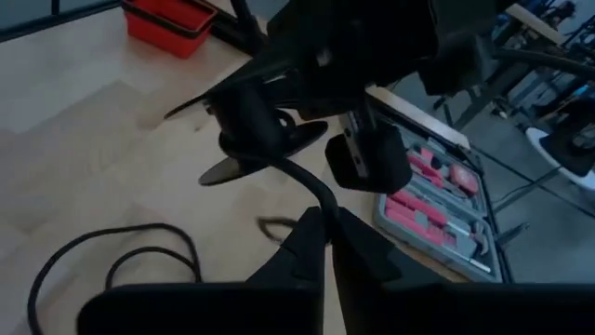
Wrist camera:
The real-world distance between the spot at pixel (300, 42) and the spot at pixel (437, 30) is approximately 6.7 cm.
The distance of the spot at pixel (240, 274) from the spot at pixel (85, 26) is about 41.6 cm.
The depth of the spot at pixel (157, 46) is 46.1 cm.
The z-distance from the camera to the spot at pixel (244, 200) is 35.0 cm.
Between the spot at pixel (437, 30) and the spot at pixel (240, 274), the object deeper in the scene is the spot at pixel (240, 274).
